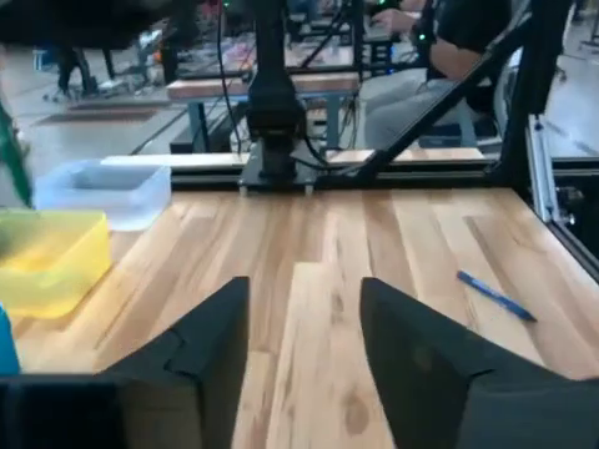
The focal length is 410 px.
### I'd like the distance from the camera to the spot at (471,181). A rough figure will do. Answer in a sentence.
Seen from the camera, the spot at (471,181) lies at a depth of 64 cm.

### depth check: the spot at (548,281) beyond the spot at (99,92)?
no

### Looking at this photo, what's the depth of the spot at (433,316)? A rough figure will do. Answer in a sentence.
The spot at (433,316) has a depth from the camera of 8 cm.

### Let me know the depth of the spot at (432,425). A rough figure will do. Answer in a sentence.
From the lens, the spot at (432,425) is about 7 cm away.

